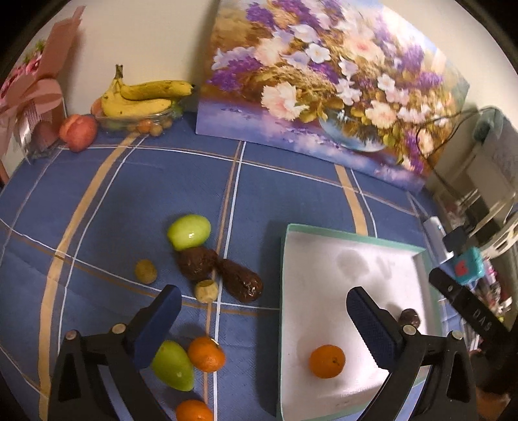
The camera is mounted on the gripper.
Operator: If a spotlight crossed the photo starting at the left edge, would it light the flower painting before or after lighting the centre?
A. after
B. before
Robot: A
Operator: If image x increased to the left instead, would the x of the flower painting minus the x of the green fruit at (189, 231) be negative or positive?
A. positive
B. negative
Robot: B
Operator: If rows were numbered upward starting from the bottom edge, which of the flower painting or the green fruit at (189, 231) would be in a lower-numbered row?
A. the flower painting
B. the green fruit
Robot: B
Operator: Which of the flower painting or the green fruit at (189, 231) survives longer if the picture is cropped upward from its bottom?
A. the green fruit
B. the flower painting
Robot: B
